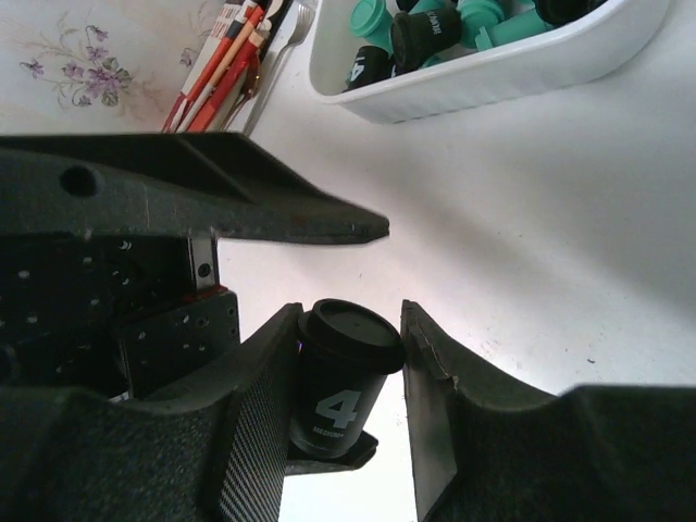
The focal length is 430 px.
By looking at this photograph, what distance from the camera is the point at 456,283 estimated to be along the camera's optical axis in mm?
283

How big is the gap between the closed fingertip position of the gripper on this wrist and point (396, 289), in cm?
17.0

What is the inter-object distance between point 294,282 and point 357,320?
26.3 cm

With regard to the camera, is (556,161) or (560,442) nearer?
(560,442)

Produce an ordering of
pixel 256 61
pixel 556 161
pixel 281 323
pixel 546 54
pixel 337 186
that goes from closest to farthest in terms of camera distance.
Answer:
pixel 281 323 < pixel 546 54 < pixel 556 161 < pixel 337 186 < pixel 256 61

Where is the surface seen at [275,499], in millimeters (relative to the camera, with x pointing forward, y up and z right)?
(96, -53, -17)

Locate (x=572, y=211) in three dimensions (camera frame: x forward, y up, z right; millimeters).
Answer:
(244, 30, 127)

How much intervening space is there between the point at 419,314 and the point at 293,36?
45.9cm

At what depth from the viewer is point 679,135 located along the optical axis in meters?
0.217

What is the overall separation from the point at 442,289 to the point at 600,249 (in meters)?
0.098

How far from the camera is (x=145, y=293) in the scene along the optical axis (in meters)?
0.161

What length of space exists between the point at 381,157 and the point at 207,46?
0.428 m

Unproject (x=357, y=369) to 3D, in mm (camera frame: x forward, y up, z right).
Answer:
(117, -29, 2)

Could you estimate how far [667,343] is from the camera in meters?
0.202

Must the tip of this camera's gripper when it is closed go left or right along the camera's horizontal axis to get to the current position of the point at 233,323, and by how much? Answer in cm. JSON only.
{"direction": "left", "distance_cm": 4.6}

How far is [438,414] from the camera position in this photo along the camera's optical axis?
77 mm

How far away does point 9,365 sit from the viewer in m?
0.131

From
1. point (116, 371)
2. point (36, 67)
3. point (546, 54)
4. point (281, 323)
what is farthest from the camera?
point (36, 67)

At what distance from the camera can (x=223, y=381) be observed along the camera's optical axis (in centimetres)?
8.2

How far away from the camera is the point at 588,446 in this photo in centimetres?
3.6

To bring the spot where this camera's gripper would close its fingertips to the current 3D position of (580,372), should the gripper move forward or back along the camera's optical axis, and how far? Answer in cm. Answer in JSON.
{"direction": "forward", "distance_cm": 7.5}

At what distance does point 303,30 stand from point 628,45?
0.351 meters

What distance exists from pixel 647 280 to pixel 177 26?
68.6 cm

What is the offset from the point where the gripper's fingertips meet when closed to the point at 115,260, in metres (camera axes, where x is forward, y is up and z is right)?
(0.000, 0.019, -0.077)

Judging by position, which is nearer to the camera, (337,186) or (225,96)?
(337,186)

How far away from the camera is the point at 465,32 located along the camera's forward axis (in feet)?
0.946

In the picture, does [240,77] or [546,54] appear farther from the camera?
[240,77]
